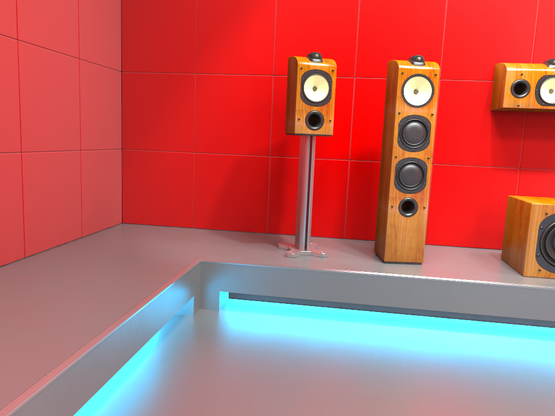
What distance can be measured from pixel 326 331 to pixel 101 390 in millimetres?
1006

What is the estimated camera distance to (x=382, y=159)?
101 inches

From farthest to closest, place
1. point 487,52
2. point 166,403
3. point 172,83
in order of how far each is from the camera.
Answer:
point 172,83 > point 487,52 > point 166,403

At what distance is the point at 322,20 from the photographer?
2.90m

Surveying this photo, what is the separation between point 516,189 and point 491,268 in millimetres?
673

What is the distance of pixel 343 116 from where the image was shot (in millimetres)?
2955

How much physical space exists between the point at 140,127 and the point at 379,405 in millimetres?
2321

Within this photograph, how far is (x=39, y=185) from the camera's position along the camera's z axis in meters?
2.36

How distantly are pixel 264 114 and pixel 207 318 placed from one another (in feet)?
4.46

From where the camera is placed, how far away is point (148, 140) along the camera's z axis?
3.16 m

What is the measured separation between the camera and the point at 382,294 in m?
2.27

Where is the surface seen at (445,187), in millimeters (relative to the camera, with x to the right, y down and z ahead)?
(1024, -127, 2923)

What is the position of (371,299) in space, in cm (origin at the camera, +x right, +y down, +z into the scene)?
(45, 43, 228)

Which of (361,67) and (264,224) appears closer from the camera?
(361,67)

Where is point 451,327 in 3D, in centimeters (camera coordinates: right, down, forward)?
(84, 58, 231)

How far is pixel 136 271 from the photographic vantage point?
215 cm

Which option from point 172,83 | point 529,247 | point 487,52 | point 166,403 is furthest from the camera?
point 172,83

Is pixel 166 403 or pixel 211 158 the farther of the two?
pixel 211 158

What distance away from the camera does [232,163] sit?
10.2ft

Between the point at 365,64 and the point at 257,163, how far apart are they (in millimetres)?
895

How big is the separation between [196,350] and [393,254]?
1.11 metres

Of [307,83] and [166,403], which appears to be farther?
[307,83]

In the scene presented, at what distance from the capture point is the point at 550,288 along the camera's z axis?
2.15 m
